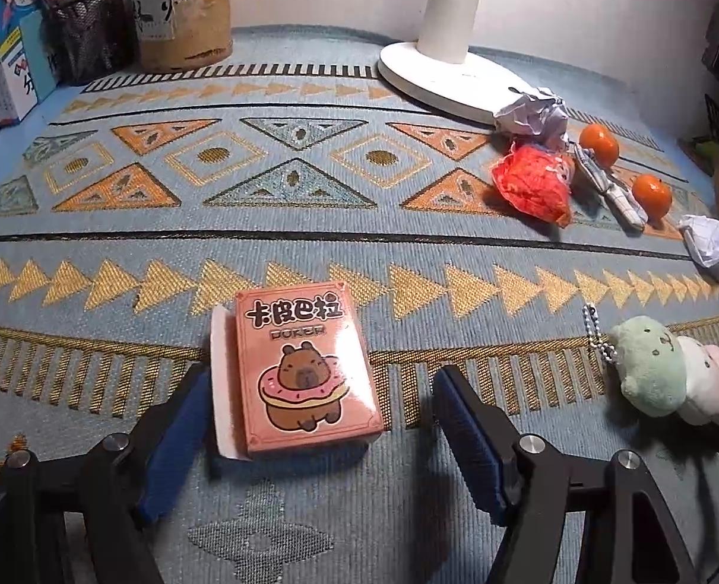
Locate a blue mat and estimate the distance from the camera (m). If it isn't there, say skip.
(267, 210), 0.173 m

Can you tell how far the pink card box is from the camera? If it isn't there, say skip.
0.108 m

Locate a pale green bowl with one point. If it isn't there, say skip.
skip

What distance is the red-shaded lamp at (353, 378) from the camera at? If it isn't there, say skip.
skip

